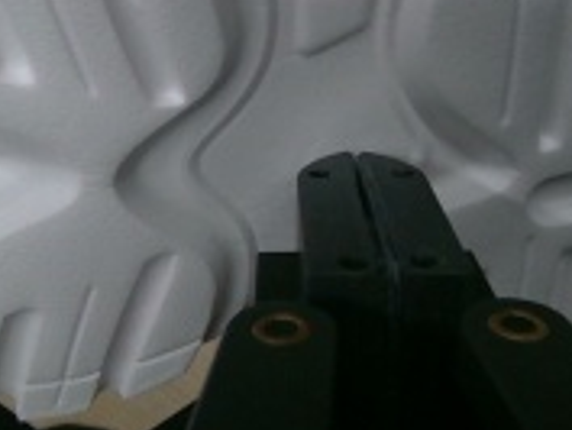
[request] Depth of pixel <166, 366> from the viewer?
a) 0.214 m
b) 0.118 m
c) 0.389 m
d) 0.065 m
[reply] b
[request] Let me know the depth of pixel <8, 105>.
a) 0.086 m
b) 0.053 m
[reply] a
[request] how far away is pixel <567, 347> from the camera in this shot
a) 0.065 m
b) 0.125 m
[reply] a
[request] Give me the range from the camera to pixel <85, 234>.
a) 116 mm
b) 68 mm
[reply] a
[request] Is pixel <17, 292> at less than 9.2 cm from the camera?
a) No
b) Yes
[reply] a
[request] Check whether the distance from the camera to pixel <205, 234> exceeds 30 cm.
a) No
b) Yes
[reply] a
